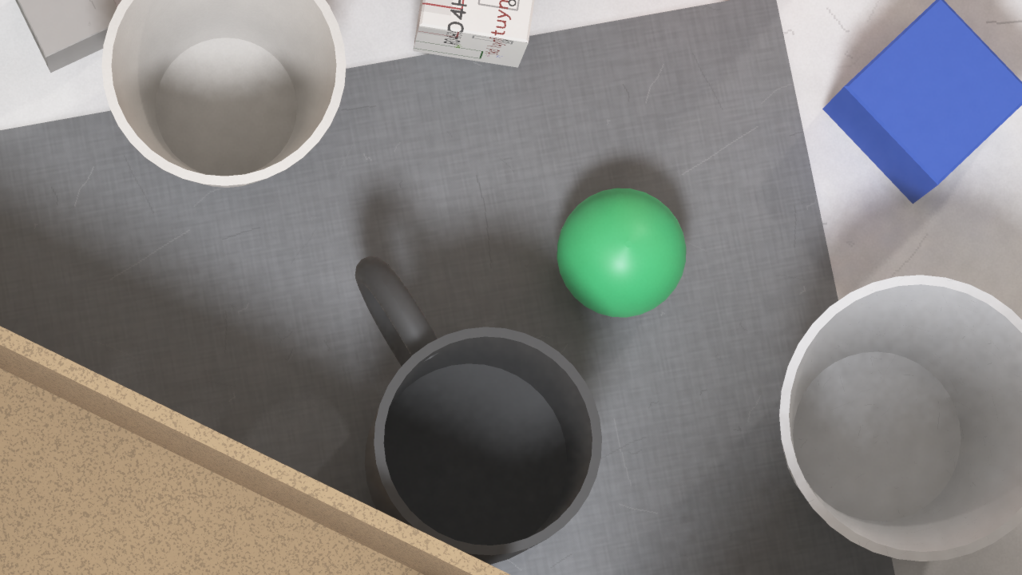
How far back from the lens is the point at <93, 37>? Answer in mm. -> 1109
Distance from the block located at <927, 101> to the cup located at <909, 418>? Answer in mm. -> 109
How far is the ball located at <621, 252> from the point at <28, 287>? Answer in mm. -> 199
I'm wondering how far the point at <207, 565> is from the point at <873, 341>. Answer in mm. -> 233
Please give distance of the point at <73, 94> from the point at <190, 546>. Answer in mm. -> 157
